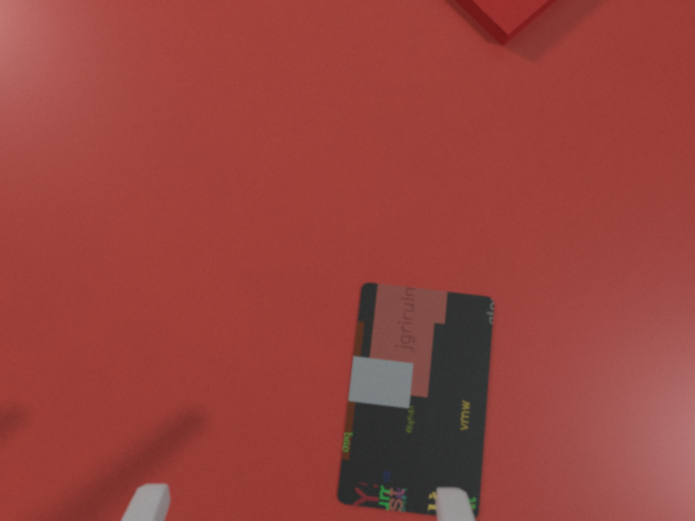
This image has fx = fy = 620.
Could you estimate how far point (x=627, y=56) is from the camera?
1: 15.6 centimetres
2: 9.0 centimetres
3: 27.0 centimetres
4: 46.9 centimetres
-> 3
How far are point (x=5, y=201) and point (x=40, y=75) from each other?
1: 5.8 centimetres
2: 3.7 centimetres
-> 1
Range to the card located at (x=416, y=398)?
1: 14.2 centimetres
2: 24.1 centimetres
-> 2
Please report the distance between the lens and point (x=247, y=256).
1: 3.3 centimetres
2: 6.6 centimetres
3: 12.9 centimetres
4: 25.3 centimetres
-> 4
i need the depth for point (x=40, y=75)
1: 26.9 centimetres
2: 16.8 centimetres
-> 1
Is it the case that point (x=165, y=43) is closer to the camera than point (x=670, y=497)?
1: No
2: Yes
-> 1
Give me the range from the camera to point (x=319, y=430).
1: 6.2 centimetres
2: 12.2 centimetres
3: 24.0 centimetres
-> 3
